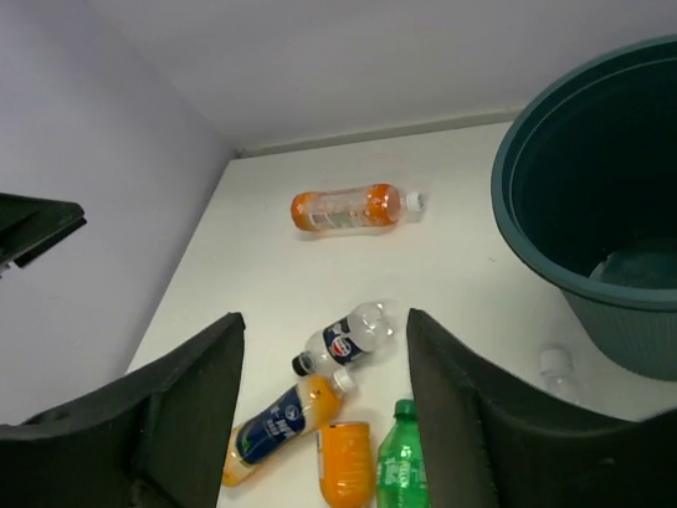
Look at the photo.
Measure how far the surface at (19, 271) and the dark teal bin at (626, 204) are from each other. (in metres) Number only.
Answer: 0.857
Depth comparison between the dark teal bin at (626, 204) and the surface at (19, 271): which is farther?
Answer: surface at (19, 271)
Which one is deeper in the image, the surface at (409, 201) or the surface at (668, 142)?
Answer: surface at (409, 201)
